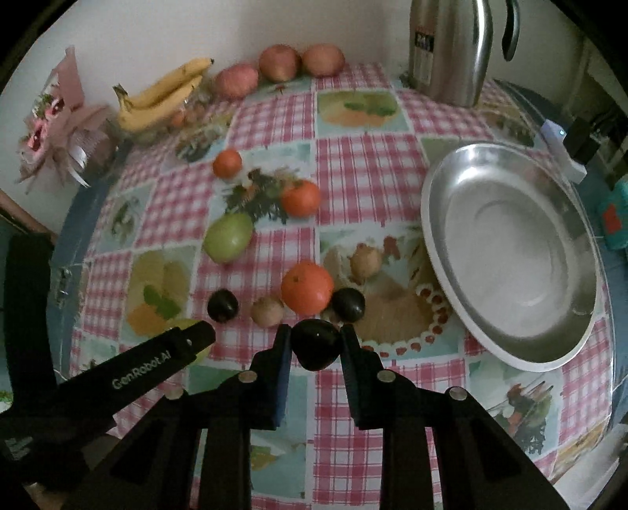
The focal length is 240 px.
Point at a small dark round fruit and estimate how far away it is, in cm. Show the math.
Position in the image: (223, 307)
Opposite edges: (215, 291), (229, 320)
Apparent span = √((229 - 215)² + (320 - 291)²) = 32 px
Physical span ≈ 2.7 cm
Distance = focal length × physical span / apparent span = 240 × 2.7 / 32 = 20.2 cm
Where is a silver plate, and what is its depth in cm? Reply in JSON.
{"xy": [509, 241], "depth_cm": 17.8}
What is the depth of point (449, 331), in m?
0.167
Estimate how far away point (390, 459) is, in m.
0.042
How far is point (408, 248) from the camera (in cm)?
19.6
